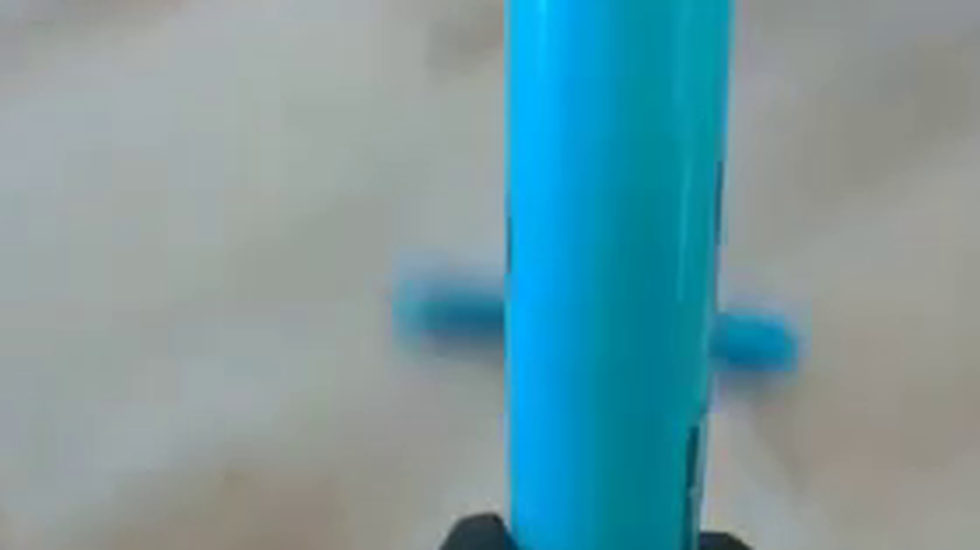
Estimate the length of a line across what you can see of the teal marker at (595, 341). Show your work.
Physical size ≈ 1.6 cm
Edge pixels: (505, 341), (715, 341)
Size in the image = 715 − 505 = 210 px
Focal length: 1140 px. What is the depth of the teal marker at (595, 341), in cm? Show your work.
Distance = focal length × physical size / size in the image = 1140 × 1.6 / 210 = 8.7 cm
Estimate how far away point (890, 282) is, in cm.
25.4
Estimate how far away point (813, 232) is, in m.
0.254
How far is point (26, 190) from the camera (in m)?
0.228
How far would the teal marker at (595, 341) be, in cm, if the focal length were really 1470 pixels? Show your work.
Distance = focal length × physical size / size in the image = 1470 × 1.6 / 210 = 11.2 cm
